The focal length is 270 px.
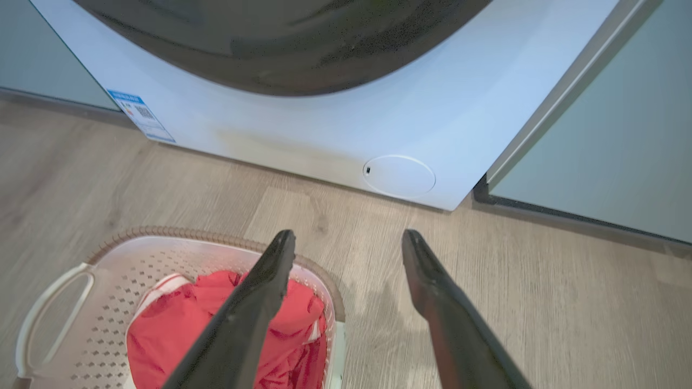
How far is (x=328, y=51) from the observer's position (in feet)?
0.710

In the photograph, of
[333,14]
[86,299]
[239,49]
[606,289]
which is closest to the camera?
[333,14]

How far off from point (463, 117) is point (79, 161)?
0.723 meters

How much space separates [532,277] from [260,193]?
504 mm

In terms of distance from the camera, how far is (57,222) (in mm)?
468

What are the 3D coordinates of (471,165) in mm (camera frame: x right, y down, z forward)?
(167, -35, 347)

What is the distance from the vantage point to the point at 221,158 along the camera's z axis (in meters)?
0.542

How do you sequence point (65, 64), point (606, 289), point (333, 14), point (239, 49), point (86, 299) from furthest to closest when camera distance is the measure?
point (606, 289)
point (65, 64)
point (86, 299)
point (239, 49)
point (333, 14)

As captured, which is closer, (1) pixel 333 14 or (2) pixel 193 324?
(1) pixel 333 14

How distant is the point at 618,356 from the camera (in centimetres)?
38.7

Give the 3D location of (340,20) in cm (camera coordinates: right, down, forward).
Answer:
(-0.2, -12.9, 19.8)

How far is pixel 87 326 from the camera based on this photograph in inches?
11.05

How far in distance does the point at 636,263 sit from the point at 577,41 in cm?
50.9

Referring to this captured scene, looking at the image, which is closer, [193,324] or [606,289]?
[193,324]

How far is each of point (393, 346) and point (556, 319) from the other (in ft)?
0.884

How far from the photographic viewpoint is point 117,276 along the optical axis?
0.303 m

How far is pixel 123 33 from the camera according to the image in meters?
0.261

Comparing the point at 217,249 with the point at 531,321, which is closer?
the point at 217,249

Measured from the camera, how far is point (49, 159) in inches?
21.20

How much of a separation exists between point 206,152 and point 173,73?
0.235 m

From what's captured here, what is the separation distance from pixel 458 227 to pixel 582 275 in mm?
226

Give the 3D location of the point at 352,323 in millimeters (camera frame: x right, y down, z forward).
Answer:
(14, 198, 403)

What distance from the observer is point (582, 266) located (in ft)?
1.499
